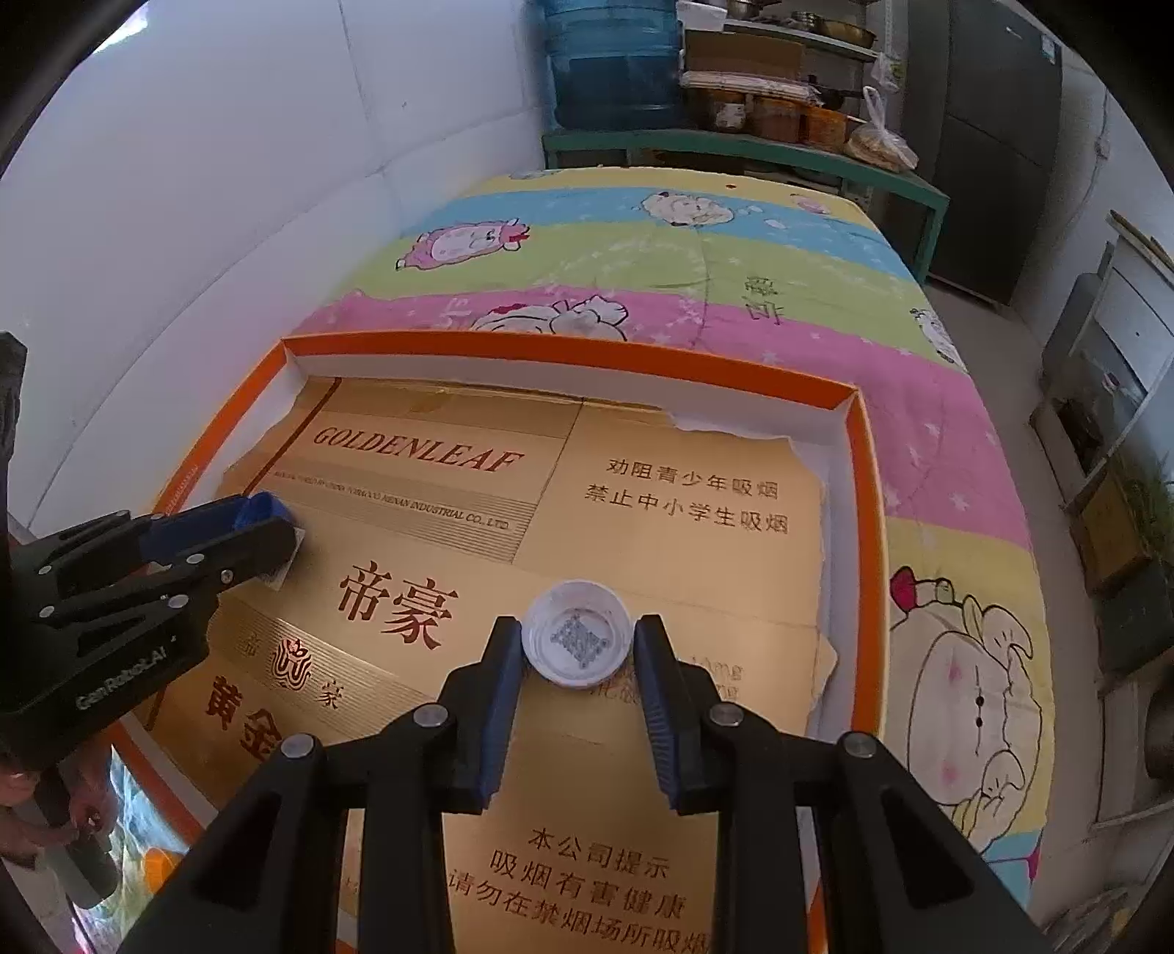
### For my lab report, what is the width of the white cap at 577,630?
Roughly 3.1cm

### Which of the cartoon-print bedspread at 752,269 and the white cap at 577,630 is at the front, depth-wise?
The white cap

